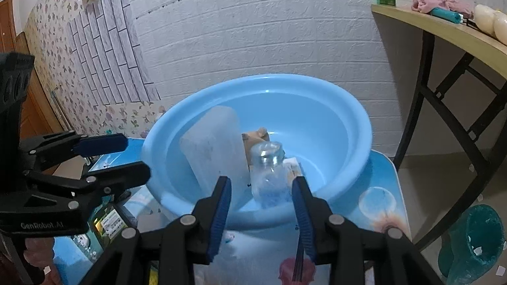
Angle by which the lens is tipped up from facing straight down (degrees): 52
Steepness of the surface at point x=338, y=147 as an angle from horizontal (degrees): 73
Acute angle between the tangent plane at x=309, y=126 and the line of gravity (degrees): 24
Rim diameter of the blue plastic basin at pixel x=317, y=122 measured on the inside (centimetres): 23.8
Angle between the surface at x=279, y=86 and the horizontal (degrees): 59
